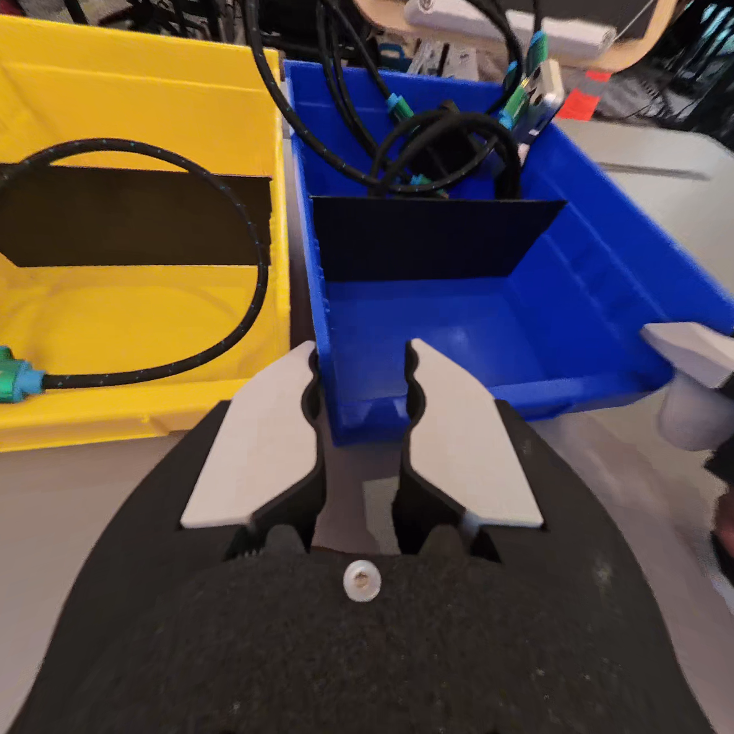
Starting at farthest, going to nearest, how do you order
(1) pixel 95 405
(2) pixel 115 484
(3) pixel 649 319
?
(3) pixel 649 319, (2) pixel 115 484, (1) pixel 95 405

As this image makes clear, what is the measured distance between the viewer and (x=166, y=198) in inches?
8.01

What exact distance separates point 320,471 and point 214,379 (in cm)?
16.4

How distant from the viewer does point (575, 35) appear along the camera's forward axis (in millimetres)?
303

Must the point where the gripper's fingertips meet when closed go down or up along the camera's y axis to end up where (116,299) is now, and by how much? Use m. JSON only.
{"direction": "up", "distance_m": 0.040}

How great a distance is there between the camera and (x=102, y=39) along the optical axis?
0.230 m

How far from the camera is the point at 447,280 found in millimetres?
288

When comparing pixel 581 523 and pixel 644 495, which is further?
pixel 644 495

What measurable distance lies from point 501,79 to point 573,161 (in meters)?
3.626

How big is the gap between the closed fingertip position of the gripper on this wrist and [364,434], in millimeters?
45

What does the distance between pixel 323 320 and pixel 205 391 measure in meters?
0.073

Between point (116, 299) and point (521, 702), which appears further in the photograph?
point (116, 299)

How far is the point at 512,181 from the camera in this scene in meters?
0.250

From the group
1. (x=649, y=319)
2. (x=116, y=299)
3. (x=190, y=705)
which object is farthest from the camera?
(x=116, y=299)

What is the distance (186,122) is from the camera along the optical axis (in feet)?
0.906

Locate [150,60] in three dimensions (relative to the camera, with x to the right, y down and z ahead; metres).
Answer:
(-0.171, -0.241, 0.242)

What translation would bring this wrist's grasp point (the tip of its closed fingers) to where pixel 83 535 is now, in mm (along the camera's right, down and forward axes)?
(-141, 94, 11)

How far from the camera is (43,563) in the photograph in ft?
0.481

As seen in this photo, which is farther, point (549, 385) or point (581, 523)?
point (549, 385)

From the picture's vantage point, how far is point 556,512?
0.063m

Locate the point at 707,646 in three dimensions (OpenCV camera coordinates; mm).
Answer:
(184, 151, 166)

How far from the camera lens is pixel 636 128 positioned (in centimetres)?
57.8

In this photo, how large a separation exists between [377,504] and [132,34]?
15.04 inches

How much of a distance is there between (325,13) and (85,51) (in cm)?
18.4

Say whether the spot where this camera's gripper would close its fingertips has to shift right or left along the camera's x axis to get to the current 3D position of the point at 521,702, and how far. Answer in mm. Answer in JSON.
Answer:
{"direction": "right", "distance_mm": 20}

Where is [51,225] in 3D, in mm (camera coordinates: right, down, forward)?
(-213, -95, 208)

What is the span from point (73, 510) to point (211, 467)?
15.3 cm
